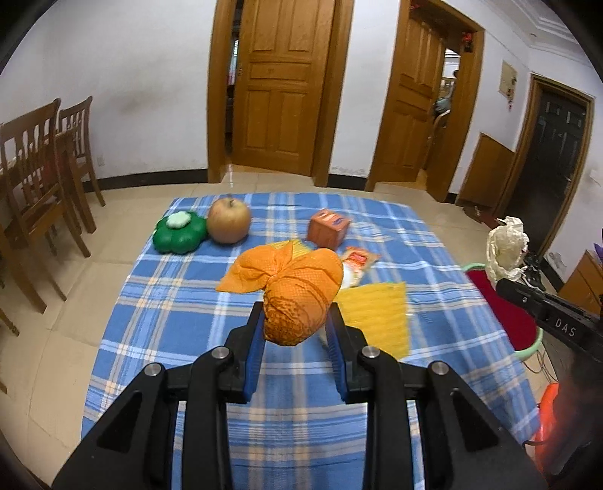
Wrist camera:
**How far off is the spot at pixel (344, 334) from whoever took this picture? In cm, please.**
About 9 cm

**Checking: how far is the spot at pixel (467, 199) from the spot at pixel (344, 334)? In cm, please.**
About 283 cm

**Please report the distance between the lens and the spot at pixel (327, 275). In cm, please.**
About 12 cm

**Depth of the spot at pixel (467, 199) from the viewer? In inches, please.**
About 82 in

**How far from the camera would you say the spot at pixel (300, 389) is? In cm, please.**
About 19 cm

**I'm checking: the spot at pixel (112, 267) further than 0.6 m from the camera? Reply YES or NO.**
YES

